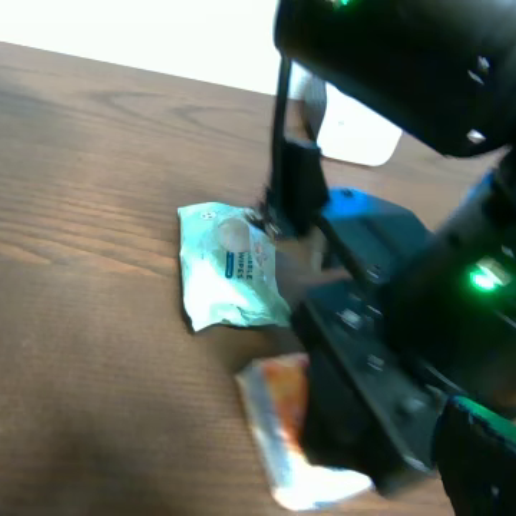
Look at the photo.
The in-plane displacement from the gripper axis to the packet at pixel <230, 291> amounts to 1 in to the right and 3 in down.
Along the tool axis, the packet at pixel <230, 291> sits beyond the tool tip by 7 in.
